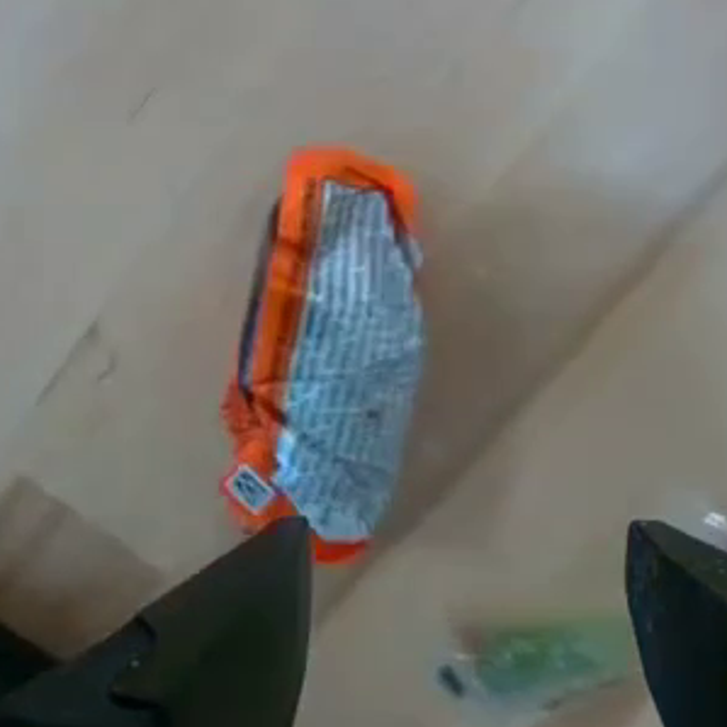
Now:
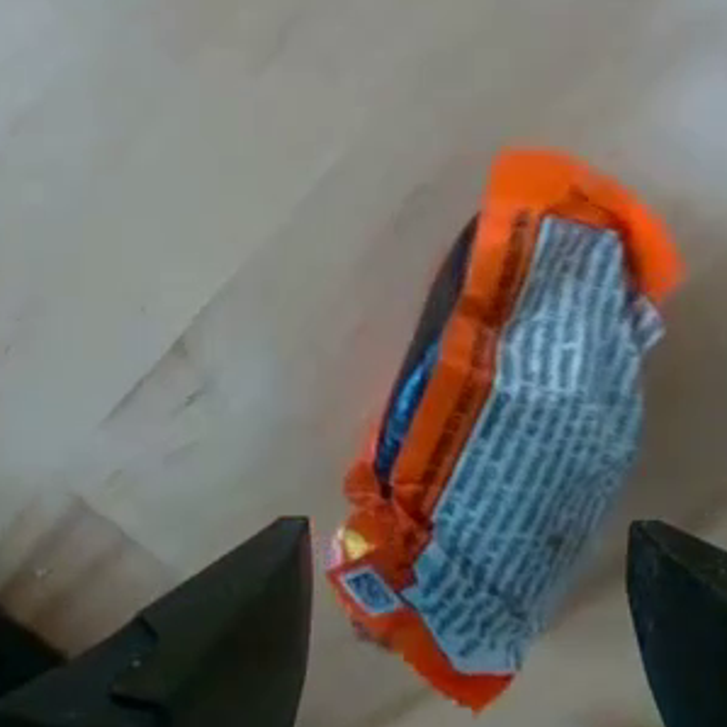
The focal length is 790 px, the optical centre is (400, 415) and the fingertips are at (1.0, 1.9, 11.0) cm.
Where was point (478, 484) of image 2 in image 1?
[309, 372]
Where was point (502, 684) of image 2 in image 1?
[357, 549]
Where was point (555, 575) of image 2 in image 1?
[383, 446]
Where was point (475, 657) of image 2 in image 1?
[332, 524]
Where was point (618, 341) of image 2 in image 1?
[395, 265]
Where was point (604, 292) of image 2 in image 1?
[380, 234]
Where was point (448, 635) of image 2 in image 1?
[308, 507]
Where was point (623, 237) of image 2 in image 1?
[386, 195]
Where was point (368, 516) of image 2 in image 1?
[239, 424]
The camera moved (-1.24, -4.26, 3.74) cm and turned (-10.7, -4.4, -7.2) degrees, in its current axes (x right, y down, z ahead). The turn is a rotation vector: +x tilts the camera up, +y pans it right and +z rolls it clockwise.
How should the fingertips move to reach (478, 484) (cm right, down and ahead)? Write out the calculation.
Same point in image 1: (309, 372)
Lens distortion: small
Corrected for the turn = (309, 372) rotated by (10.7, 4.4, 7.2) degrees = (384, 214)
Parallax in y = 214 - 484 = -270 px
Pixels from centre = 214 - 415 = -201 px
Depth = (focal length * move down - pixels from centre * move ahead) / parallax = (790 * (-4.26) - (-201) * 3.74) / (-270) = (-3365.4 - (-751.74)) / (-270) = -2613.66 / (-270) = 9.7 cm
Right of the camera = (x - centre x) * depth / focal length = (478 - 400) * 9.7 / 790 = 1.0 cm
Down from the camera = (y - centre y) * depth / focal length = (484 - 415) * 9.7 / 790 = 0.8 cm
Offset = (right, down, depth) - fingertips = (1.0, 0.8, 9.7) - (1.0, 1.9, 11.0) = (0.0, -1.1, -1.3) cm
Is that point where the fingertips would close? maybe
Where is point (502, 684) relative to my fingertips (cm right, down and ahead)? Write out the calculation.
Same point in image 1: (357, 549)
Lens distortion: small
Corrected for the turn = (357, 549) rotated by (10.7, 4.4, 7.2) degrees = (411, 398)
Parallax in y = 398 - 684 = -286 px
Pixels from centre = 398 - 415 = -17 px
Depth = (focal length * move down - pixels from centre * move ahead) / parallax = (790 * (-4.26) - (-17) * 3.74) / (-286) = (-3365.4 - (-63.58)) / (-286) = -3301.82 / (-286) = 11.5 cm
Right of the camera = (x - centre x) * depth / focal length = (502 - 400) * 11.5 / 790 = 1.5 cm
Down from the camera = (y - centre y) * depth / focal length = (684 - 415) * 11.5 / 790 = 3.9 cm
Offset = (right, down, depth) - fingertips = (1.5, 3.9, 11.5) - (1.0, 1.9, 11.0) = (0.5, 2.0, 0.5) cm
Is that point where the fingertips would close? no
